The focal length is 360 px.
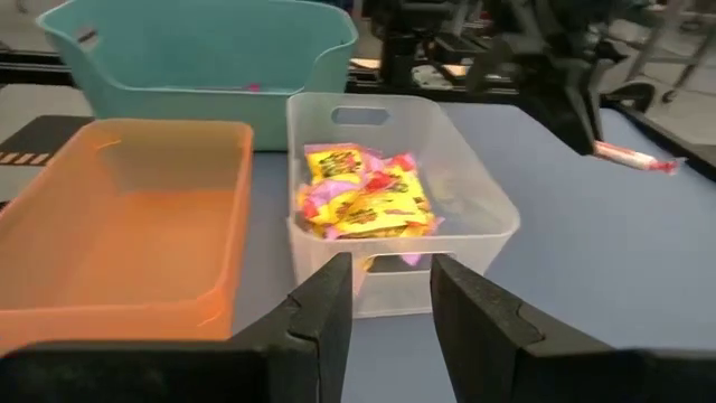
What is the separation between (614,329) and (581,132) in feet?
0.515

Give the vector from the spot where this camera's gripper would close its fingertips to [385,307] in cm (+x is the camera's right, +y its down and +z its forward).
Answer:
(0.6, 5.0, 12.9)

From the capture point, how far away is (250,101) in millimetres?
341

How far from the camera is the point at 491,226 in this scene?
24.5cm

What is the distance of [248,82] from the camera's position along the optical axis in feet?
1.602

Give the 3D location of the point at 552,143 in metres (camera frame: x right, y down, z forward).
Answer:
(0.258, -0.080, 0.486)

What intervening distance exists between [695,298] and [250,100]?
0.415m

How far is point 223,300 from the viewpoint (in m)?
0.188

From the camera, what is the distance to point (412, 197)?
33.7 centimetres

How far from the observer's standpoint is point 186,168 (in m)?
0.322

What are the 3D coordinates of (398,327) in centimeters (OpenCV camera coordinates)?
(2.6, 8.4, 24.3)

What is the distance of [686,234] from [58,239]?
538mm

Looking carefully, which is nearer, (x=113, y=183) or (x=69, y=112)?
(x=113, y=183)

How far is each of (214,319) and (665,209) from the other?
0.454 m

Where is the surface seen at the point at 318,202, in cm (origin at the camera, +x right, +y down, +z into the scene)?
(-3.1, -0.1, 27.0)

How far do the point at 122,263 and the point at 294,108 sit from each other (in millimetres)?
185

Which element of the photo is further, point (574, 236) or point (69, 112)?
point (69, 112)

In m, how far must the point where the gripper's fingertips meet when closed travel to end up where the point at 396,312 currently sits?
0.148

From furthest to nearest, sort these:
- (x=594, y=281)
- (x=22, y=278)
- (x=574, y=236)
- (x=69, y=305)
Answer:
(x=574, y=236), (x=594, y=281), (x=69, y=305), (x=22, y=278)

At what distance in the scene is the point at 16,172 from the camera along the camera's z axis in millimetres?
1543

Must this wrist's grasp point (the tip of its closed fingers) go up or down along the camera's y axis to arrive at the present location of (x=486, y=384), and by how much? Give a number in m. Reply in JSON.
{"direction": "down", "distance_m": 0.017}

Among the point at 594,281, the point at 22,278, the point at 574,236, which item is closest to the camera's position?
the point at 22,278

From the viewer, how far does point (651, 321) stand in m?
0.267

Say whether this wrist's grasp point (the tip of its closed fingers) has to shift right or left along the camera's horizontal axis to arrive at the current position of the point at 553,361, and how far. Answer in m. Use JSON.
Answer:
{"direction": "right", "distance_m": 0.016}

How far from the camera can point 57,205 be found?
0.784 ft

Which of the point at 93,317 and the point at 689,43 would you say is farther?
the point at 689,43

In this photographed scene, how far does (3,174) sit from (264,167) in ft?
6.006
